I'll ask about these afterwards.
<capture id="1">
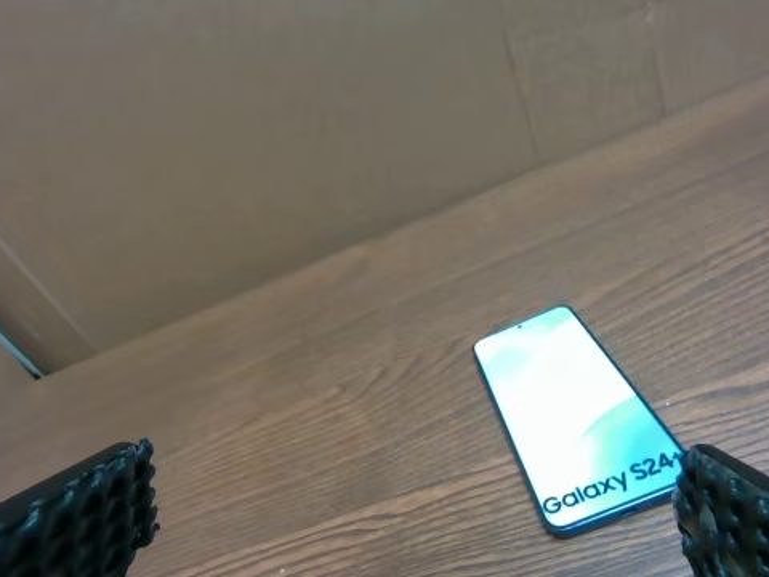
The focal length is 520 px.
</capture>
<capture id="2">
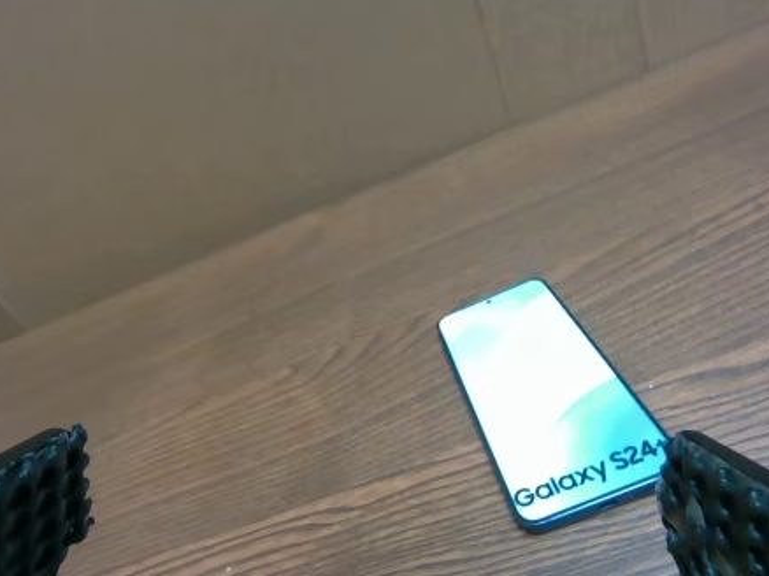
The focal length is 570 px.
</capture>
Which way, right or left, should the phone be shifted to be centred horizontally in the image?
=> left
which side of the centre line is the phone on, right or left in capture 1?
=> right
